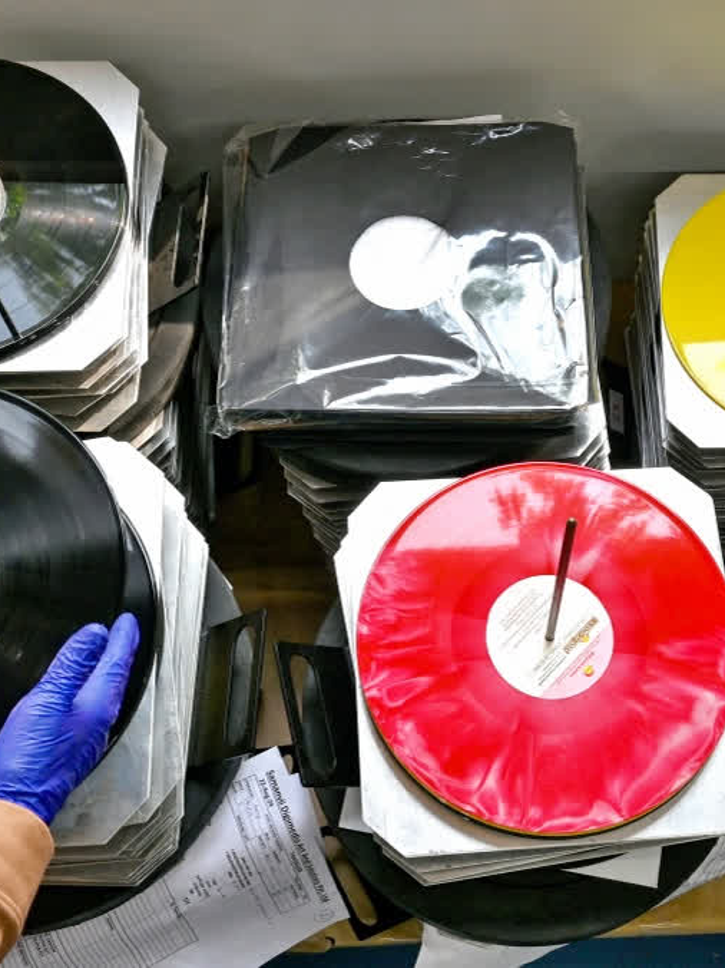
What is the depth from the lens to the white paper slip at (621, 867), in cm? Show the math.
Edge pixels: (568, 869), (658, 880)
Real span parallel to the image plane ≈ 9.0 cm
Span in the image = sqrt((658 - 568)^2 + (880 - 869)^2) = 91 px
Focal length ≈ 1130 px
Depth = focal length * real span / span in the image = 1130 * 9.0 / 91 = 111.8 cm
